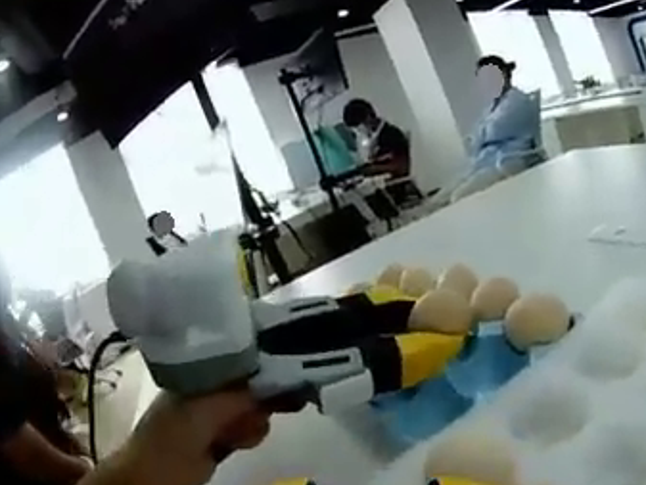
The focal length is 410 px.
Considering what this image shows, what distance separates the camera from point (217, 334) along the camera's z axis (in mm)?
192

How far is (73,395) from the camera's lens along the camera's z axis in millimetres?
3119

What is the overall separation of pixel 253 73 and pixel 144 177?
1805 mm

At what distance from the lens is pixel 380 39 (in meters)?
4.936

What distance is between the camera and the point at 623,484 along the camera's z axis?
102mm

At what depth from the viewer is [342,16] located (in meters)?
4.487

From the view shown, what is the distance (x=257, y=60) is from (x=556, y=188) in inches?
189.22

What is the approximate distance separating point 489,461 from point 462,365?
0.091 metres

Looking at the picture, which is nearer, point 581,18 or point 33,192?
point 33,192

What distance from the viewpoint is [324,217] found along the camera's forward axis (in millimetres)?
2546

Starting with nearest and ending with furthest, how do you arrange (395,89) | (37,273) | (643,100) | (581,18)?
(643,100) < (37,273) < (395,89) < (581,18)

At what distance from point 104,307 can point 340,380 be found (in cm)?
480.4

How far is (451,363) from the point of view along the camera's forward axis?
0.234m

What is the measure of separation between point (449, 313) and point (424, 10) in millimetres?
4746

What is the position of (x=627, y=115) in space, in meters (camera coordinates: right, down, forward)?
(2.403, -1.132, 2.484)

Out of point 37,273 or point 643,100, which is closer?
point 643,100

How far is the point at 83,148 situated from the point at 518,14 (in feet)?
21.587

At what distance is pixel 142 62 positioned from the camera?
34.14 inches

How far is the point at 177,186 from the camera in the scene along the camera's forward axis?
448.6 centimetres

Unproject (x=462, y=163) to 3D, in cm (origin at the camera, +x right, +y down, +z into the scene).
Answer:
(151.7, -89.7, 422.2)

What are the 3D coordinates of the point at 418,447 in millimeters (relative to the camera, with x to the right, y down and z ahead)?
(47, 103, 181)

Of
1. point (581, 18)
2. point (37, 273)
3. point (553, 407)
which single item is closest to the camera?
point (553, 407)
